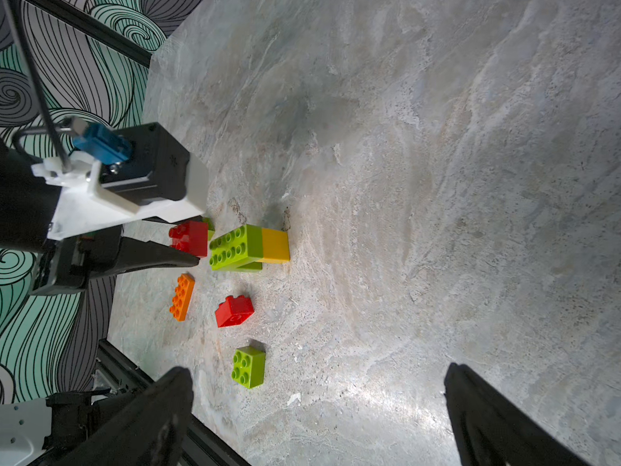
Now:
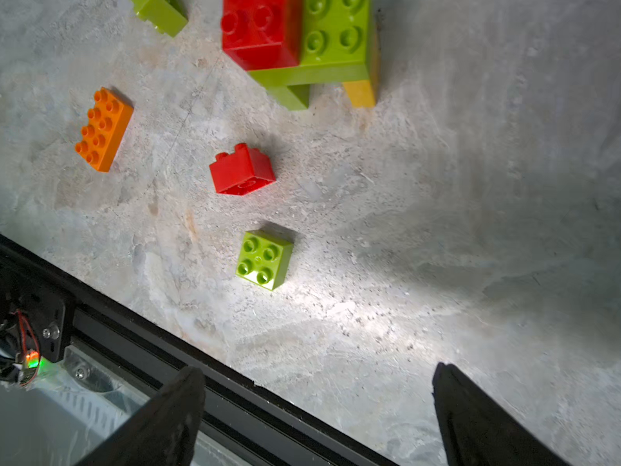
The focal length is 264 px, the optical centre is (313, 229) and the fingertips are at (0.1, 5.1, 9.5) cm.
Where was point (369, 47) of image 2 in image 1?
[255, 246]
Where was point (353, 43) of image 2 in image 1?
[242, 250]
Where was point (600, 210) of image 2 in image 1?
[415, 301]
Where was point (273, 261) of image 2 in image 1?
[248, 367]
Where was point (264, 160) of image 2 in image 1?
[245, 301]
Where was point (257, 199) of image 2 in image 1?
[246, 325]
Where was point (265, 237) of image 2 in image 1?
[246, 351]
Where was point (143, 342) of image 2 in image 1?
[199, 439]
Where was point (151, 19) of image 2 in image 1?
[198, 235]
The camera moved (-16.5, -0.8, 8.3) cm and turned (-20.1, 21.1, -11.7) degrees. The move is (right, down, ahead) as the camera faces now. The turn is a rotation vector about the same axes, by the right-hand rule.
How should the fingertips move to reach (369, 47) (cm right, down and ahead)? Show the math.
In image 1: (255, 246)
Lens distortion: small
With the camera's turn undone = (255, 246) rotated by (20.1, -21.1, 11.7) degrees = (139, 118)
Disparity in x = 139 - 369 = -230 px
Pixels from centre = 139 - 313 = -174 px
Depth = (focal length * move right - pixels from centre * move ahead) / disparity = (264 * (-16.5) - (-174) * 8.3) / (-230) = (-4356 - (-1444.2)) / (-230) = -2911.8 / (-230) = 12.7 cm
Right of the camera: about 2.7 cm
Down from the camera: about -8.1 cm
Offset = (right, down, depth) - fingertips = (2.7, -8.1, 12.7) - (0.1, 5.1, 9.5) = (2.6, -13.2, 3.2) cm
Between the fingers? no
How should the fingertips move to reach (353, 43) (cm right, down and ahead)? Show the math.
In image 1: (242, 250)
Lens distortion: small
With the camera's turn undone = (242, 250) rotated by (20.1, -21.1, 11.7) degrees = (120, 119)
Disparity in x = 120 - 353 = -233 px
Pixels from centre = 120 - 313 = -193 px
Depth = (focal length * move right - pixels from centre * move ahead) / disparity = (264 * (-16.5) - (-193) * 8.3) / (-233) = (-4356 - (-1601.9)) / (-233) = -2754.1 / (-233) = 11.8 cm
Right of the camera: about 1.8 cm
Down from the camera: about -7.8 cm
Offset = (right, down, depth) - fingertips = (1.8, -7.8, 11.8) - (0.1, 5.1, 9.5) = (1.7, -12.9, 2.3) cm
Between the fingers? no
